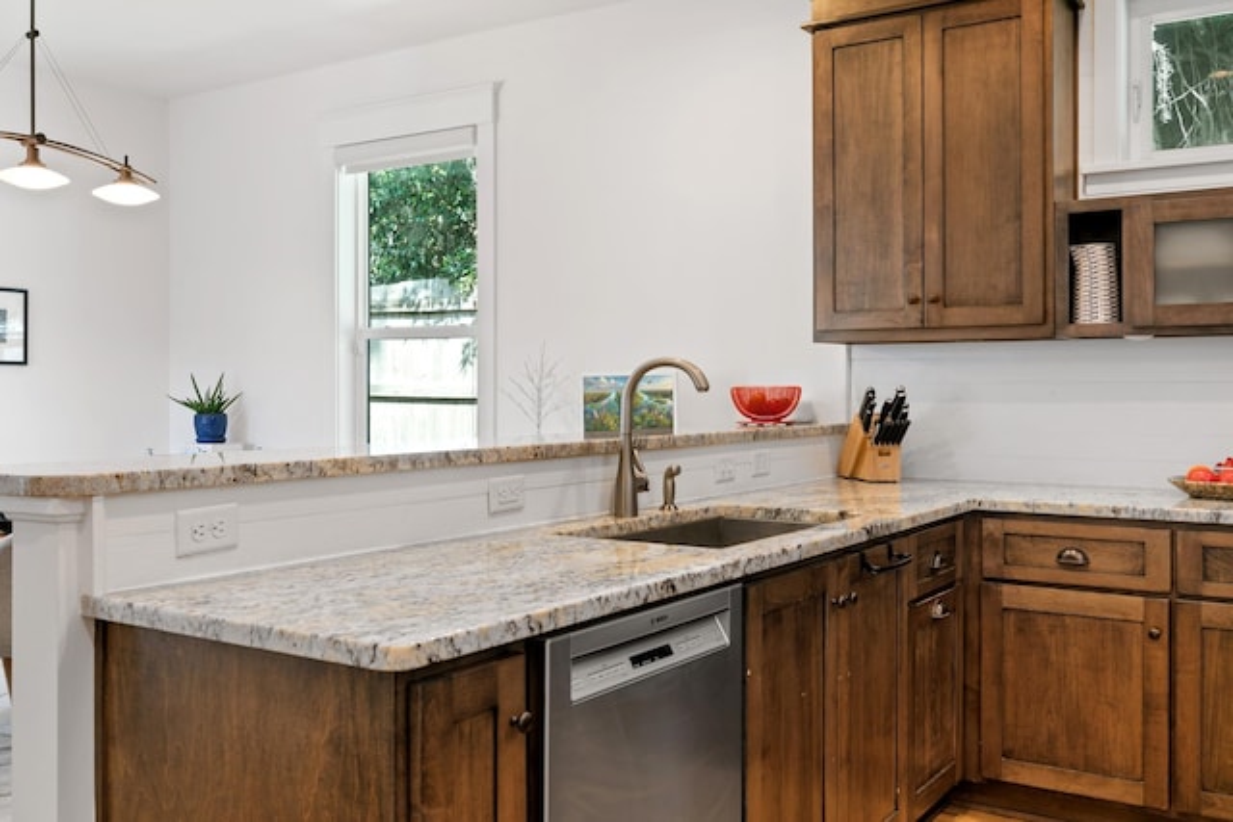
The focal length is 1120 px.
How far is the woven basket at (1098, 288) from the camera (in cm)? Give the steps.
Edge pixels: (1094, 241), (1096, 324)
Physical span ≈ 24.3 cm
Apparent span = √((1096 - 1094)² + (324 - 241)²) = 83 px
Depth = focal length · physical span / apparent span = 1120 · 24.3 / 83 = 327.9 cm
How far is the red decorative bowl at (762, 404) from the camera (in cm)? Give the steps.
Edge pixels: (730, 396), (801, 396)
Physical span ≈ 24.4 cm
Apparent span = 801 - 730 = 71 px
Depth = focal length · physical span / apparent span = 1120 · 24.4 / 71 = 384.9 cm
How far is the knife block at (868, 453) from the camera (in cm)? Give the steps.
Edge pixels: (855, 417), (855, 480)
Physical span ≈ 20.7 cm
Apparent span = 480 - 417 = 63 px
Depth = focal length · physical span / apparent span = 1120 · 20.7 / 63 = 368.0 cm
